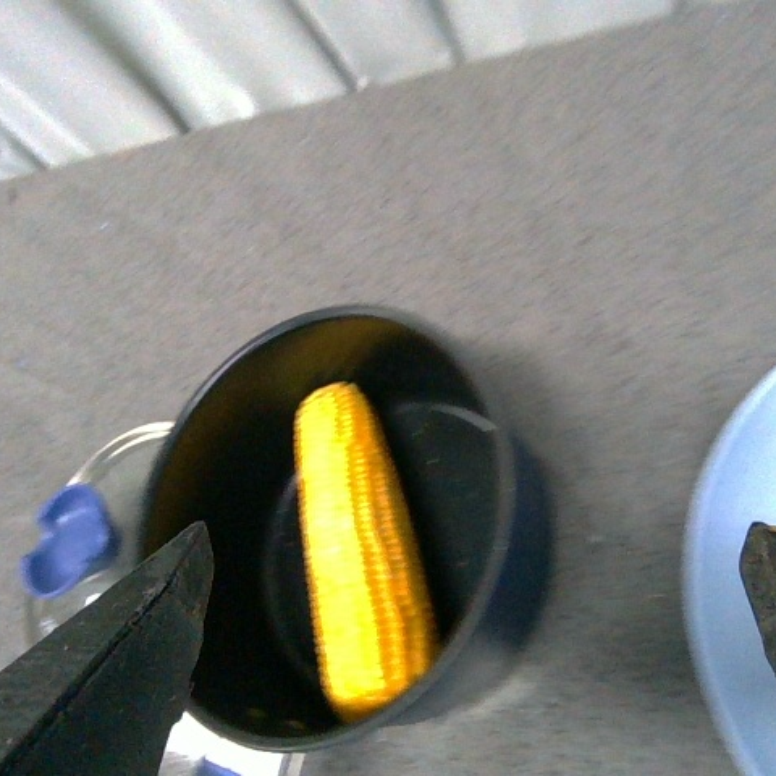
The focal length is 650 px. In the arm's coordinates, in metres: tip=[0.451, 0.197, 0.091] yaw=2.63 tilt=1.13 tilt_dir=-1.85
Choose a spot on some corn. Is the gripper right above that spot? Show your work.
Corn: pixel (374, 629)
Going straight down, the gripper lands at: (647, 690)
Error right in the picture ≈ -0.089 m
Error up in the picture ≈ 0.019 m
Picture right, in the arm's axes = (cos(yaw), sin(yaw)) = (cos(2.63), sin(2.63)) = (-0.872, 0.490)
Picture up, in the arm's axes = (-sin(yaw), cos(yaw)) = (-0.490, -0.872)
Move = error right · picture right + error up · picture up = -0.089 · (-0.872, 0.490) + 0.019 · (-0.490, -0.872) = (0.068, -0.060) m
New position = tip + move = (0.451, 0.197) + (0.068, -0.060) = (0.519, 0.137) m
Length of the move = √(0.068² + (-0.060)²) = 0.091 m
Lined up (within 0.02 m)? 0.091 ≥ 0.02, so no
